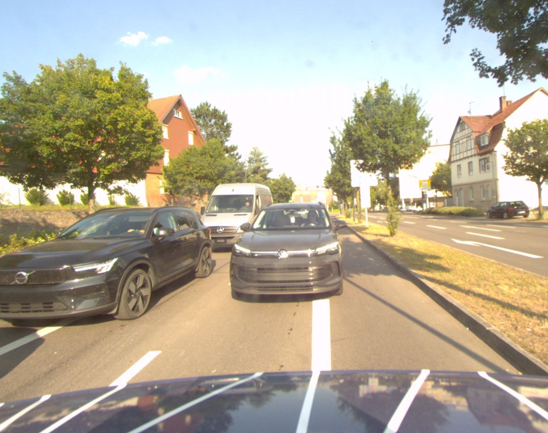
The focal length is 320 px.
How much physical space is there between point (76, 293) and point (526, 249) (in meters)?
11.9

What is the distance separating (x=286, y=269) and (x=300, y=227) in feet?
10.5

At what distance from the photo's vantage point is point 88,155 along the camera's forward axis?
16.0m

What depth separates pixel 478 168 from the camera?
33.5 meters

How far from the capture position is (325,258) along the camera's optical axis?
15.8ft

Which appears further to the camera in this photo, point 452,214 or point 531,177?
point 452,214

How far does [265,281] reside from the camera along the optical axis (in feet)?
16.3

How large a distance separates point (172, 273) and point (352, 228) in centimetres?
1556

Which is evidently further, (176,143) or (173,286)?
(176,143)

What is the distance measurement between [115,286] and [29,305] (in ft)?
2.72

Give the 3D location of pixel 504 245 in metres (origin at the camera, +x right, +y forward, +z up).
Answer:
(8.40, 10.66, -1.07)

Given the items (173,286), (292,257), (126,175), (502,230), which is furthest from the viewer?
(126,175)

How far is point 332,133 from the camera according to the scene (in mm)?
24296

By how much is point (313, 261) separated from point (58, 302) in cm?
311

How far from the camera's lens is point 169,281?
5902 millimetres

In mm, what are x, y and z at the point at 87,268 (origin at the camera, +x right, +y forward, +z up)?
(-2280, 4430, -650)

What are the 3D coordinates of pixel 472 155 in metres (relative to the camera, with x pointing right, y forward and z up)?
(23.19, 34.38, 7.10)

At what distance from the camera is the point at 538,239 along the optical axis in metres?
11.8

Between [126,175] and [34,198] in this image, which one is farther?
[34,198]

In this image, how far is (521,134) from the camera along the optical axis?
2082cm

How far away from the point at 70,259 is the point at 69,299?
719mm

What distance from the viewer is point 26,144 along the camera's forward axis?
46.2ft

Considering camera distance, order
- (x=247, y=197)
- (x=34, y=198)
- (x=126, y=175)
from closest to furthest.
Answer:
(x=247, y=197) < (x=126, y=175) < (x=34, y=198)
